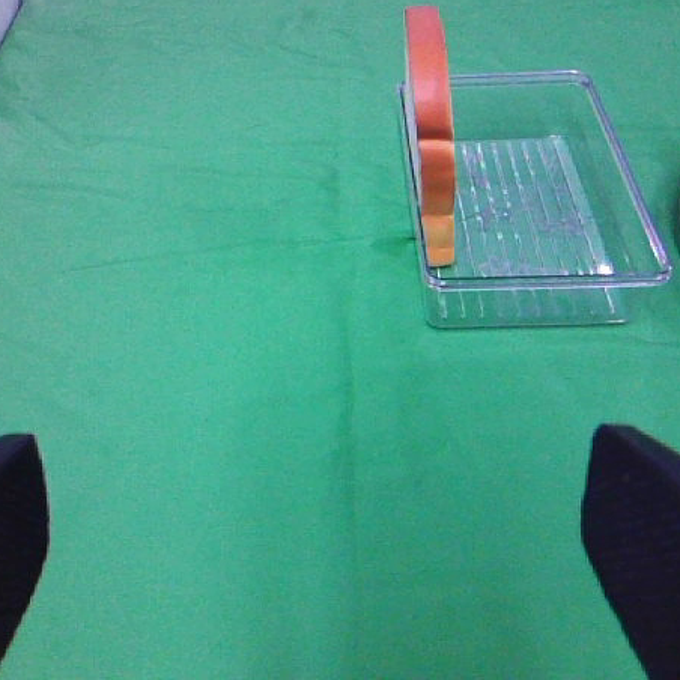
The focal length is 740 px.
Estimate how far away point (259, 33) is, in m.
0.66
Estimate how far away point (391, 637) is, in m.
0.34
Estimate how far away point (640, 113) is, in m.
0.57
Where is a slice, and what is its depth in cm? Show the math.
Location: (428, 63)
Endpoints: (423, 6), (440, 265)
Apparent size = √((440 - 423)² + (265 - 6)²) = 260 px
Physical size ≈ 15.2 cm
Depth = focal length · physical size / apparent size = 740 · 15.2 / 260 = 43.3 cm
